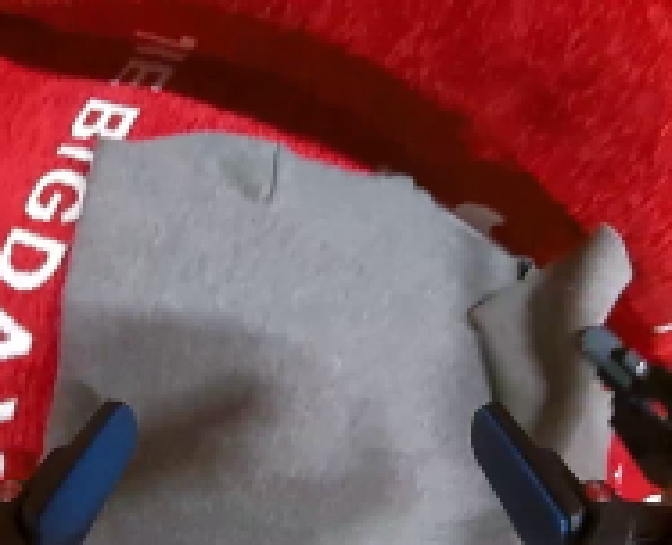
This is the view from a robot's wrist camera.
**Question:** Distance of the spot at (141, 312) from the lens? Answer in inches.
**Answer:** 6 in

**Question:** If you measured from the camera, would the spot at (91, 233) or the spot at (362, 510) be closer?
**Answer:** the spot at (91, 233)

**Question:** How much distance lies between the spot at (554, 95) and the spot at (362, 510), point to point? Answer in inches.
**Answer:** 9 in

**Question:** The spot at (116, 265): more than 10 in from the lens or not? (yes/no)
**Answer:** no

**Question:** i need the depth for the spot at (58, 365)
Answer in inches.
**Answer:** 5 in

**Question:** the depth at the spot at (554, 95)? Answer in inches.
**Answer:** 7 in

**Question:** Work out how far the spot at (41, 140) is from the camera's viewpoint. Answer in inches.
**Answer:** 6 in

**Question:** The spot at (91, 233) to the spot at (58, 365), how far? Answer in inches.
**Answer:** 2 in

